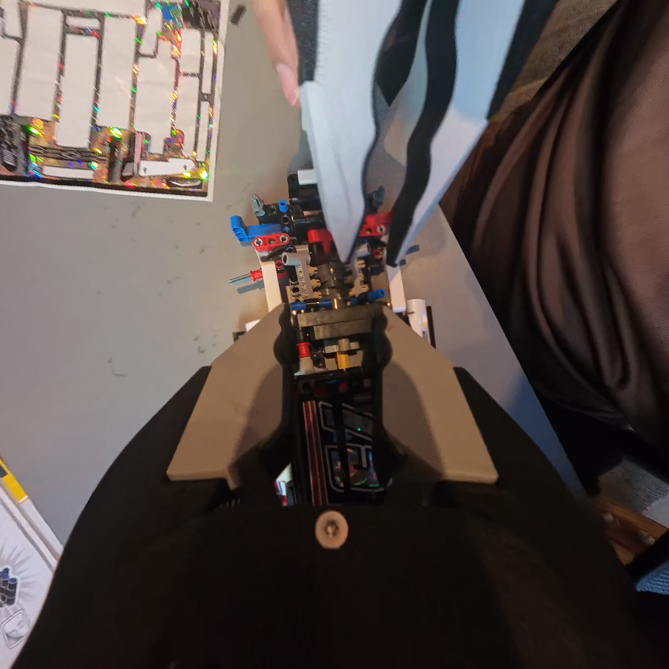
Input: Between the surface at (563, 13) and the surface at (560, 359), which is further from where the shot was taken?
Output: The surface at (563, 13).
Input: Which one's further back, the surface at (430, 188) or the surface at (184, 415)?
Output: The surface at (430, 188).
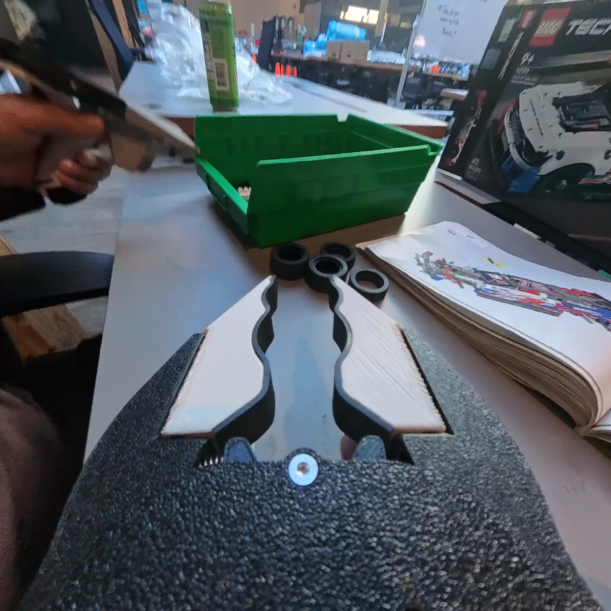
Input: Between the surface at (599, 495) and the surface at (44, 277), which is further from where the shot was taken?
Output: The surface at (44, 277).
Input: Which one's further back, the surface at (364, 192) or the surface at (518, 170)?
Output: The surface at (518, 170).
